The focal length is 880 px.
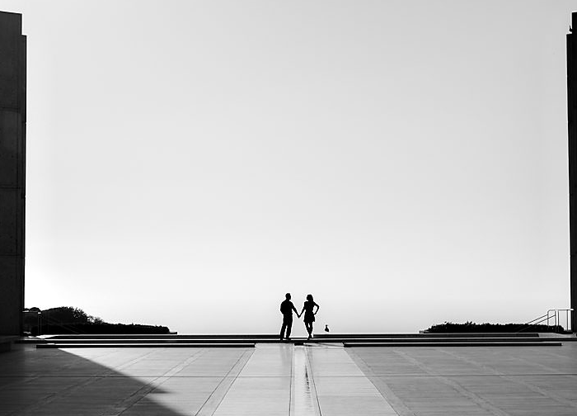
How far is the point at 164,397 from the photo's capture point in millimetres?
12517

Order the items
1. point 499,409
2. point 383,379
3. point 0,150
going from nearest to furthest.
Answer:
point 499,409 < point 383,379 < point 0,150

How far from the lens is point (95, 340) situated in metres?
24.8

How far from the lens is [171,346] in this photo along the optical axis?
23355 mm

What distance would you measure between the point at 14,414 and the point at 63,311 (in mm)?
25798

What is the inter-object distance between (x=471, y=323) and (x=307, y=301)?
899 cm

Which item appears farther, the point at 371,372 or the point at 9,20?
the point at 9,20

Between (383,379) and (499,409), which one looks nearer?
(499,409)

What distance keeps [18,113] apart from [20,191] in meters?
2.21

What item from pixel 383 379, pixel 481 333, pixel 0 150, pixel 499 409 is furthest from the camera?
pixel 481 333

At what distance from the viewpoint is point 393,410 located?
11.1 m

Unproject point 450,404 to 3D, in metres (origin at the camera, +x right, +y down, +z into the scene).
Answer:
(2.15, 2.61, 11.62)

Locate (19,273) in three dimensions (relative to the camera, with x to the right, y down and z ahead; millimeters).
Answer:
(-7521, 1832, 24794)

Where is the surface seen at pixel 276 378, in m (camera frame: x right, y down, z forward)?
(-0.20, 2.90, 15.00)

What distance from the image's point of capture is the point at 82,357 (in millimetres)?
19851

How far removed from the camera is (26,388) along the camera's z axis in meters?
13.7

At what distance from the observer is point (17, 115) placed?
955 inches

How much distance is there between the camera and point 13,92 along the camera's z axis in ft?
79.4

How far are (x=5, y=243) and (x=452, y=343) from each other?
1253cm

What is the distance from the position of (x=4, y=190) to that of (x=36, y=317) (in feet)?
32.2

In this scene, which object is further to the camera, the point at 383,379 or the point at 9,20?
the point at 9,20

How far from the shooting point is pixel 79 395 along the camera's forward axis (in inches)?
503

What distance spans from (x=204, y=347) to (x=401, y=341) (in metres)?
5.48
